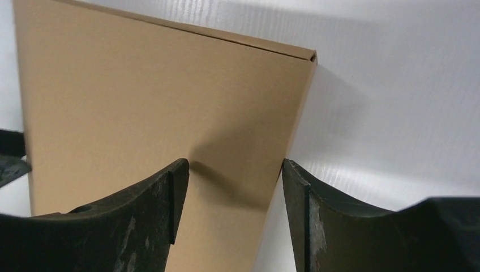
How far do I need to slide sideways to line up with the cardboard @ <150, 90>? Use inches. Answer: Left 2.1 in.
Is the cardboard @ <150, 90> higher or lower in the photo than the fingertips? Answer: Higher.
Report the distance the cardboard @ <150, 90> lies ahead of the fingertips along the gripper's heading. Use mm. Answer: Approximately 40 mm.
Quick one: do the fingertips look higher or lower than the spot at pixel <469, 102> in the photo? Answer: Lower.
